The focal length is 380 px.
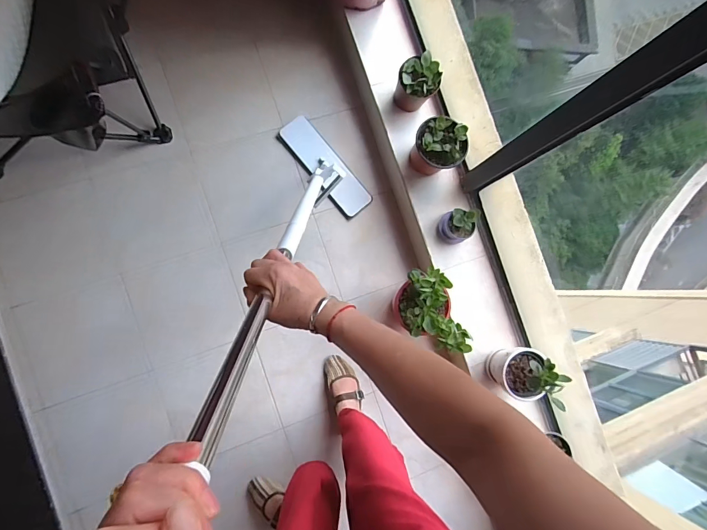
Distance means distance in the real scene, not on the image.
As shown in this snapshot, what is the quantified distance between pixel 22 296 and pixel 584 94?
1458 millimetres

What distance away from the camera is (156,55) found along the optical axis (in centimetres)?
116.8

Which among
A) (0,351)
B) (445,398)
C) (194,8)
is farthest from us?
(194,8)

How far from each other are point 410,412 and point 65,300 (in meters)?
1.16

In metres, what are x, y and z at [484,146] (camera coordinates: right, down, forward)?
(0.407, -0.367, 1.174)

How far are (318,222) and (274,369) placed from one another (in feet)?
1.55

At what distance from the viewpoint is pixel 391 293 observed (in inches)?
46.25

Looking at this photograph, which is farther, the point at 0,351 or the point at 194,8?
the point at 194,8

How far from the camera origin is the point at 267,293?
44.9 centimetres

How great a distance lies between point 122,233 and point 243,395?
60.7cm

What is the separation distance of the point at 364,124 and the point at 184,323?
0.85 meters

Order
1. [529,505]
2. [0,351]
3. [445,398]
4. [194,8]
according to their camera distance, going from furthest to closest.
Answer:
[194,8], [0,351], [445,398], [529,505]

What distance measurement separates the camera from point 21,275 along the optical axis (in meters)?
1.07

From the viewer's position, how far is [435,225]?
1124 mm

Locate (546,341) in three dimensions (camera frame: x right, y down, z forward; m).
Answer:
(0.596, 0.235, 1.169)

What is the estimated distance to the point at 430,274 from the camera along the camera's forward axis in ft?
3.24

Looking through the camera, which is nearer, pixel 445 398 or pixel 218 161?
pixel 445 398

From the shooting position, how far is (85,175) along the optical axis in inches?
44.23

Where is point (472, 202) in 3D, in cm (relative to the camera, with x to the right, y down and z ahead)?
(35.1, -18.3, 111.8)

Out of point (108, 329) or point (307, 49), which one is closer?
point (108, 329)

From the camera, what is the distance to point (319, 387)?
1161 mm

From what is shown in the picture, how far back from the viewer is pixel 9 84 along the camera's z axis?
79.4cm

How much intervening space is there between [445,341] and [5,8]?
1.26m
